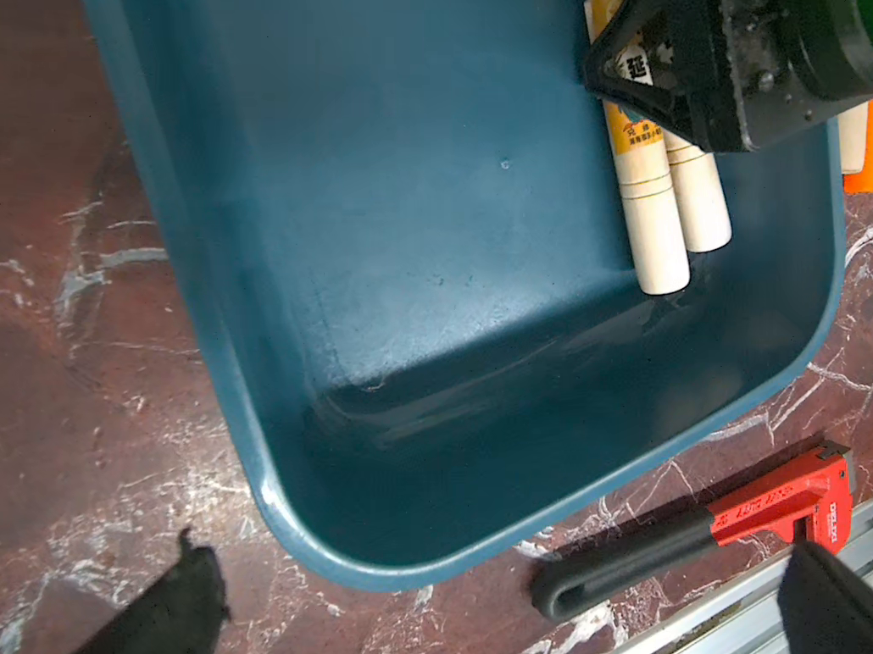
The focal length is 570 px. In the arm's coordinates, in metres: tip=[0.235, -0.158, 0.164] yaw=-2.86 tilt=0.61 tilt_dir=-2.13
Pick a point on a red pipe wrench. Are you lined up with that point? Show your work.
Red pipe wrench: pixel (773, 512)
Where the gripper would land if it went straight down: (330, 357)
Error right in the picture ≈ 0.245 m
Error up in the picture ≈ -0.114 m
Picture right, in the arm's axes = (cos(yaw), sin(yaw)) = (cos(-2.86), sin(-2.86)) = (-0.961, -0.278)
Picture up, in the arm's axes = (-sin(yaw), cos(yaw)) = (0.278, -0.961)
Move = error right * picture right + error up * picture up = 0.245 * (-0.961, -0.278) + (-0.114) * (0.278, -0.961) = (-0.267, 0.041) m
Target = tip + move = (0.235, -0.158) + (-0.267, 0.041) = (-0.032, -0.117) m
Distance to move = sqrt((-0.267)^2 + 0.041^2) = 0.270 m
Lined up (within 0.02 m)? 0.270 >= 0.02, so no
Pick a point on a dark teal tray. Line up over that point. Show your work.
Dark teal tray: pixel (352, 178)
Where the gripper would land if it went straight down: (330, 357)
Error right in the picture ≈ 0.008 m
Error up in the picture ≈ 0.065 m
Picture right, in the arm's axes = (cos(yaw), sin(yaw)) = (cos(-2.86), sin(-2.86)) = (-0.961, -0.278)
Picture up, in the arm's axes = (-sin(yaw), cos(yaw)) = (0.278, -0.961)
Move = error right * picture right + error up * picture up = 0.008 * (-0.961, -0.278) + 0.065 * (0.278, -0.961) = (0.010, -0.065) m
Target = tip + move = (0.235, -0.158) + (0.010, -0.065) = (0.245, -0.223) m
Distance to move = sqrt(0.010^2 + (-0.065)^2) = 0.066 m
Lined up to begin with (within 0.02 m)? 0.066 >= 0.02, so no
